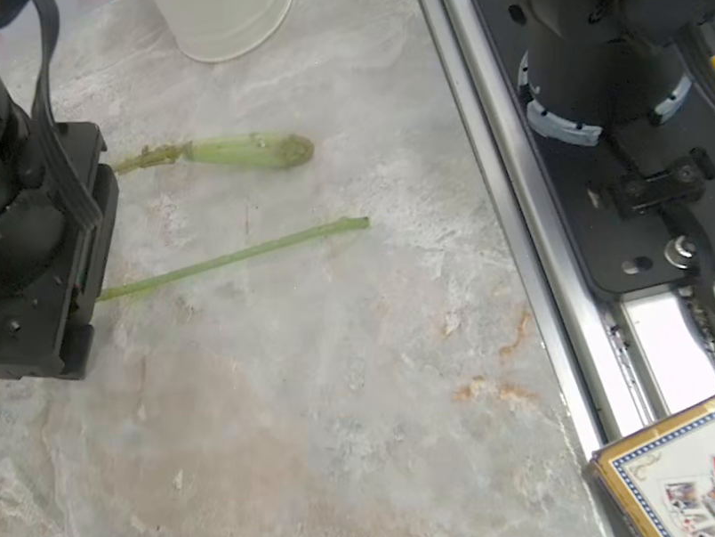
how far is the surface at (406,10) from the surface at (630,76) in real life
roughly 5.8 inches
Has the surface at (406,10) got more than 29 inches of space between it and the camera?
no
The surface at (471,142) — depth?
roughly 13.4 inches
Estimate the camera's range to the surface at (630,76).
roughly 11.4 inches
How far away does the surface at (285,318) sit from the point where this was shot?
roughly 12.6 inches
